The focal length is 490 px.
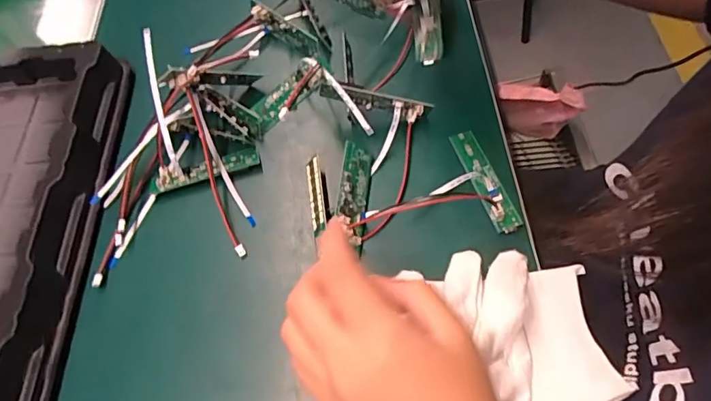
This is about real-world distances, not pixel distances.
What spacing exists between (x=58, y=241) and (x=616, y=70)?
1.109m

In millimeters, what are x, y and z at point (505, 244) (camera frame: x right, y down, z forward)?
(97, 29, 320)

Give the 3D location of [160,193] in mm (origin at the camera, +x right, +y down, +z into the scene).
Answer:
(-142, -5, 360)

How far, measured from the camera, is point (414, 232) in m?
0.339

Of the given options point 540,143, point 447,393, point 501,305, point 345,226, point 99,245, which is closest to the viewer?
point 447,393

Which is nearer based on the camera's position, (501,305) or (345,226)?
(501,305)

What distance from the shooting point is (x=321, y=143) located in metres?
0.374

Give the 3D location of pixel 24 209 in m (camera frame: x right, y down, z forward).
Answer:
(-0.243, 0.007, 0.362)

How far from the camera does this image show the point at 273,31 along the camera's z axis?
0.427m

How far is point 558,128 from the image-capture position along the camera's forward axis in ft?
3.203

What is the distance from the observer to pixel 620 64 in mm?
1067

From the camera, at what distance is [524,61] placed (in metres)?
1.090

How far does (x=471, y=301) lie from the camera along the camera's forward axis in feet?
0.926

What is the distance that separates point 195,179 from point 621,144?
1.029 meters

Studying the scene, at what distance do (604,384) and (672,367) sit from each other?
35 millimetres

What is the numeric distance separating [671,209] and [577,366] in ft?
0.332

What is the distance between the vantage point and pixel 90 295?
0.331m

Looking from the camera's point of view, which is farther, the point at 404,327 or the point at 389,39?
the point at 389,39

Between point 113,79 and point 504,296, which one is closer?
point 504,296

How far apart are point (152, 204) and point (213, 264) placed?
0.068 m

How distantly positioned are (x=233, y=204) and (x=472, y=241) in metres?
0.169

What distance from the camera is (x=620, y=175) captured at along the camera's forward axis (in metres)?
0.275

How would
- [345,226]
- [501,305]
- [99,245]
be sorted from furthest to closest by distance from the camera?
1. [99,245]
2. [345,226]
3. [501,305]
